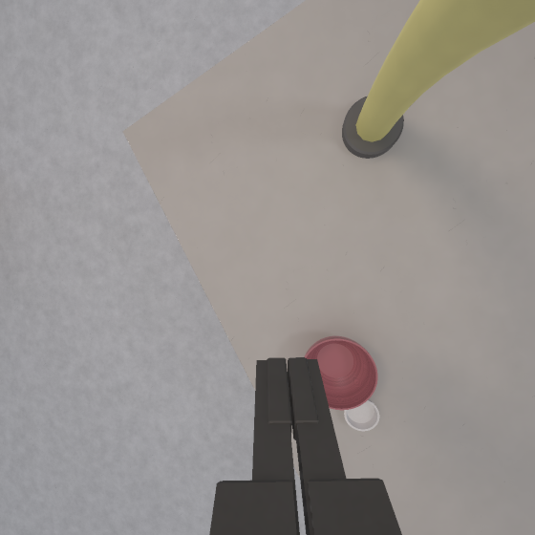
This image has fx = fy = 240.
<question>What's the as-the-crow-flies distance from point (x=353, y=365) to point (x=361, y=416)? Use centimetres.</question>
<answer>9.4 centimetres</answer>
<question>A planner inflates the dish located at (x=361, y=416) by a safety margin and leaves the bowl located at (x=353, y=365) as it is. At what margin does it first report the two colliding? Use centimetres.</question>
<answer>2.0 centimetres</answer>
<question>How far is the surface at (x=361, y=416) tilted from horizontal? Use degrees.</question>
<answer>0 deg</answer>
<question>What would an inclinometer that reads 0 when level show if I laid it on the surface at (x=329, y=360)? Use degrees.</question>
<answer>0 deg</answer>
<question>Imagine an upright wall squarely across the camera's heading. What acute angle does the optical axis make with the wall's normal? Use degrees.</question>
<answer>79 deg</answer>
